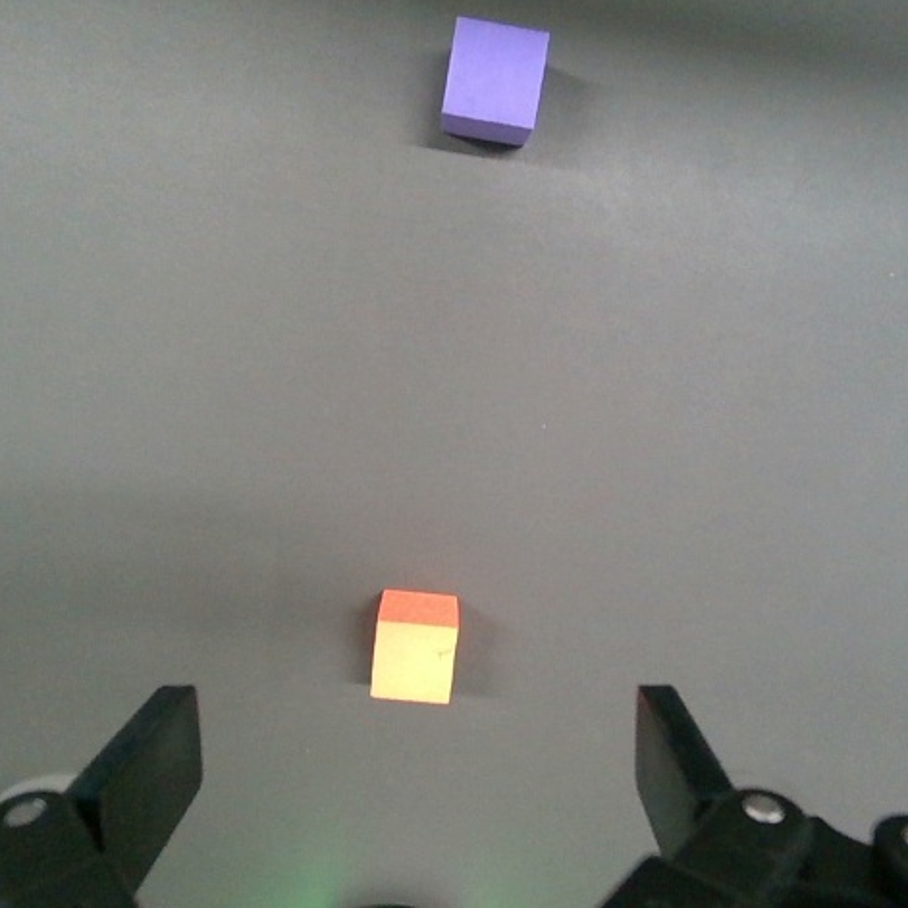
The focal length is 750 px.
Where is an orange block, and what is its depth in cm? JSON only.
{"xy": [415, 648], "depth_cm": 55.6}
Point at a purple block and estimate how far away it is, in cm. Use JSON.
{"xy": [496, 78], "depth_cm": 48.0}
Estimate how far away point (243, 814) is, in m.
0.644
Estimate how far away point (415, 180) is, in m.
0.547
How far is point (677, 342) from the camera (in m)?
0.574
